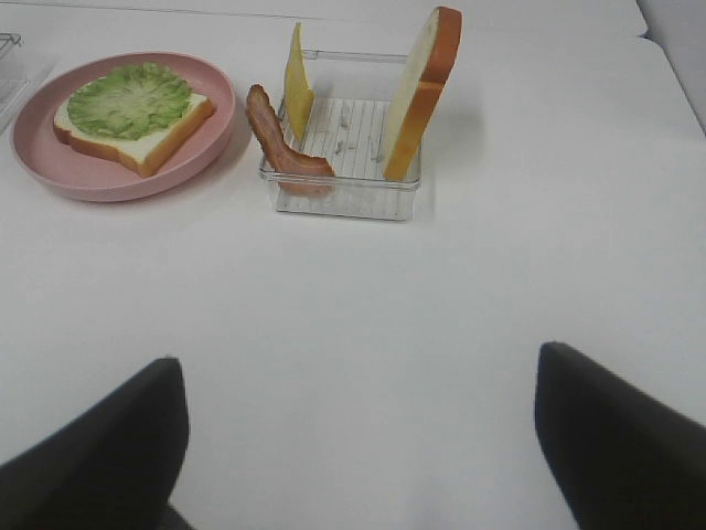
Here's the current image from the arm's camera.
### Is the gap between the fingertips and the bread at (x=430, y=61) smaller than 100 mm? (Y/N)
N.

